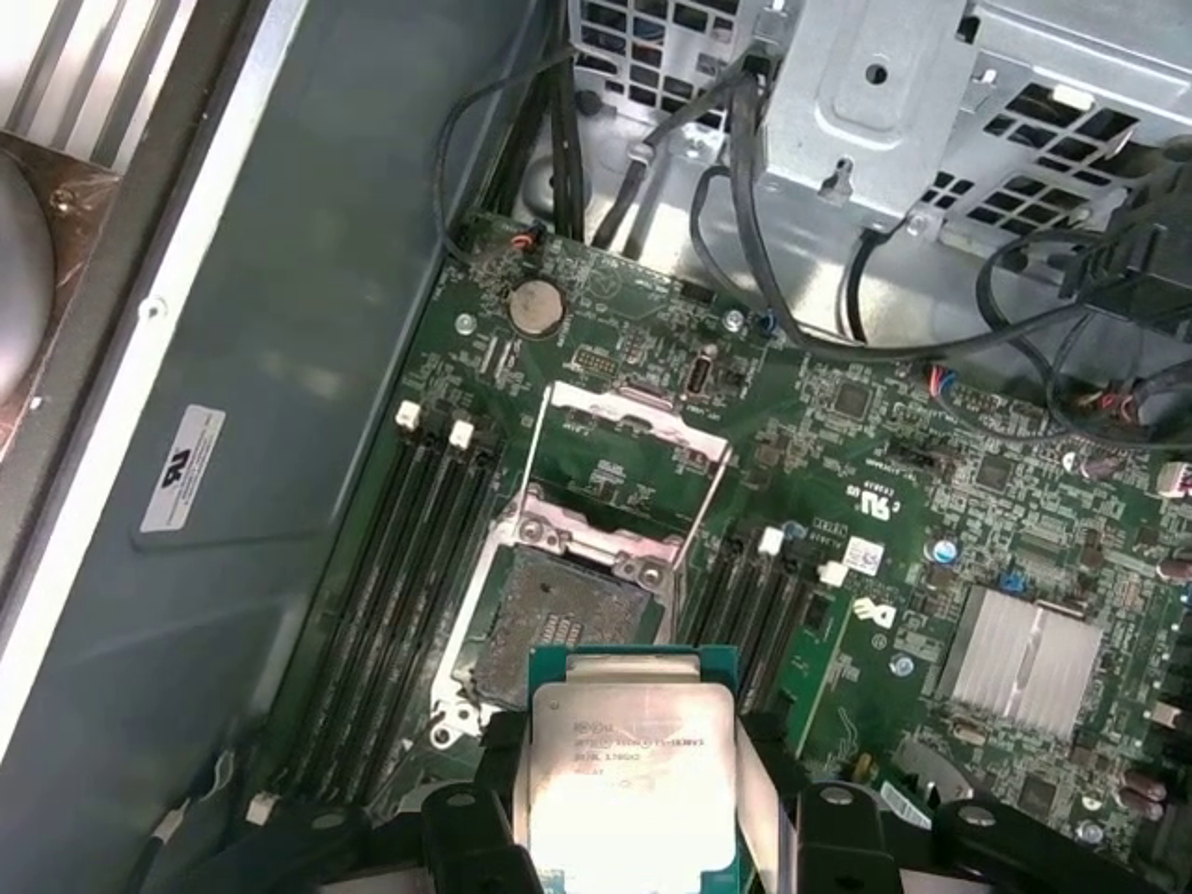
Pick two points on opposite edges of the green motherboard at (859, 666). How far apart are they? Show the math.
Actual size ~ 30.6 cm
Edges: (356, 492), (1150, 767)
Apparent size = sqrt((1150 - 356)**2 + (767 - 492)**2) = 840 px
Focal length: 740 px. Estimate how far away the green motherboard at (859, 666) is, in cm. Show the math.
Depth = focal length * actual size / apparent size = 740 * 30.6 / 840 = 27.0 cm
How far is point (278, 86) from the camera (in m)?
0.136
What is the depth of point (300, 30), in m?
0.135
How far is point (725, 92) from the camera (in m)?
0.253
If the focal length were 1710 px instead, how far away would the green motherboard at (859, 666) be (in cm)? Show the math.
Depth = focal length * actual size / apparent size = 1710 * 30.6 / 840 = 62.3 cm
